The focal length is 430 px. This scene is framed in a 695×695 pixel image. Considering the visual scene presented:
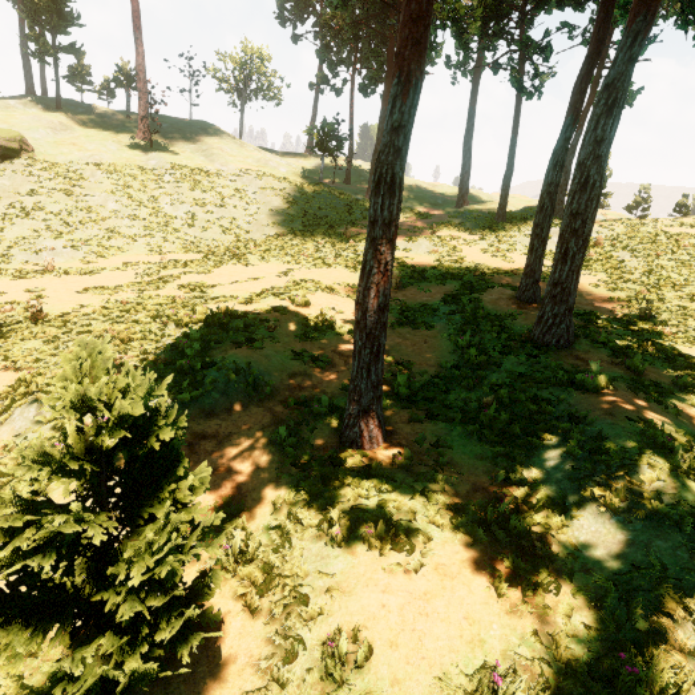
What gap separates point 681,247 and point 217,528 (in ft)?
86.0

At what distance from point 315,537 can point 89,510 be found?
341 centimetres

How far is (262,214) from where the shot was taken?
3113 cm

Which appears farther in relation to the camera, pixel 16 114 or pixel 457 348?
pixel 16 114

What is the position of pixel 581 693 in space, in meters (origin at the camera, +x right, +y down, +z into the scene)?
(2.19, 3.20, 4.09)

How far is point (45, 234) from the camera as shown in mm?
25814

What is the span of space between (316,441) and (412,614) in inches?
149

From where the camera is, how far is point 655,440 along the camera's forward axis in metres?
6.55

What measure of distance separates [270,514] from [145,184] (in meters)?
32.1

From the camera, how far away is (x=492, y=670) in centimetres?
436

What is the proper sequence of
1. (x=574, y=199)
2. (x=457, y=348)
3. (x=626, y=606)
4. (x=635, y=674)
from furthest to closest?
1. (x=457, y=348)
2. (x=574, y=199)
3. (x=626, y=606)
4. (x=635, y=674)

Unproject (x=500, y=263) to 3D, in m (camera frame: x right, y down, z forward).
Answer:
(8.05, -4.44, 21.60)

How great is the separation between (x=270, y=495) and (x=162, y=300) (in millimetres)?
11677

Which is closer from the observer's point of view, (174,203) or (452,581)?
(452,581)

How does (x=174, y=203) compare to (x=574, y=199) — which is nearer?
(x=574, y=199)

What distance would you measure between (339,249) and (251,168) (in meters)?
18.5

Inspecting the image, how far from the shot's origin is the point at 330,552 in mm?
5689

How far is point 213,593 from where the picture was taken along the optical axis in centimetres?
439

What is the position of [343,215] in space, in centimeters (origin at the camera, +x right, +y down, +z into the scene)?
(-24, -1015, 3191)

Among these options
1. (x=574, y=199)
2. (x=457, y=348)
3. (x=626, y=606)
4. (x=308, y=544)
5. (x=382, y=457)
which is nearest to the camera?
(x=626, y=606)

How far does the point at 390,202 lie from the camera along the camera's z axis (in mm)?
6618

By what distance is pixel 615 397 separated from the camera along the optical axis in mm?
7951

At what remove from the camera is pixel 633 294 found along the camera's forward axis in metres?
17.3
